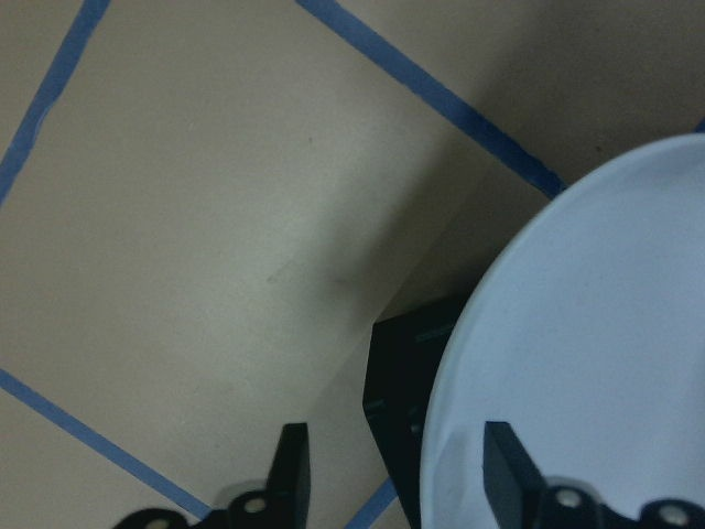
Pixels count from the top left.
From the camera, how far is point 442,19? 7.7 in
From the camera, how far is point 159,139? 8.5 in
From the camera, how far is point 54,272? 9.2 in
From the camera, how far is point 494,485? 5.7 in
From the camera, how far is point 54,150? 8.7 in
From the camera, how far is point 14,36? 8.2 in
